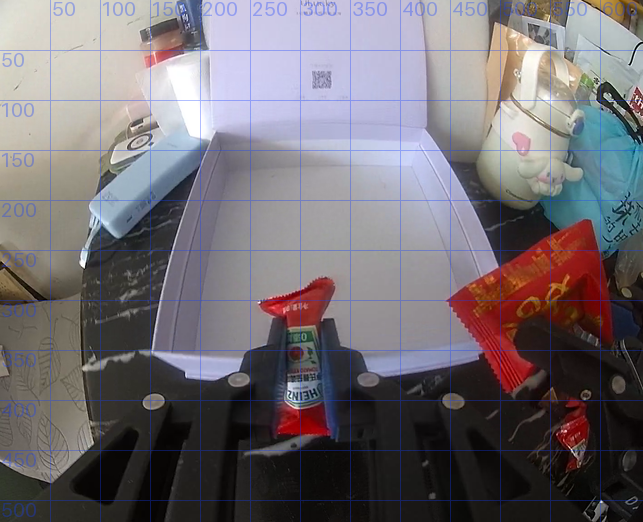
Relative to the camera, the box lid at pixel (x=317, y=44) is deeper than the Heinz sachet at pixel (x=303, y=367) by 4.3 inches.
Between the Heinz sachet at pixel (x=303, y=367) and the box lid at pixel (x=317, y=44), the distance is 10.8 inches.
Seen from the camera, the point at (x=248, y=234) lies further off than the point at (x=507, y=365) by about 6.0 inches.
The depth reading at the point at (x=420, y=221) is 10.2 inches.
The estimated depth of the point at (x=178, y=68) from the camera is 8.3 inches.
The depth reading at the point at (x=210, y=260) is 9.0 inches.
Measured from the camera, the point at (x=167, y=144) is 11.3 inches away.
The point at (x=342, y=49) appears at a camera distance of 8.5 inches.
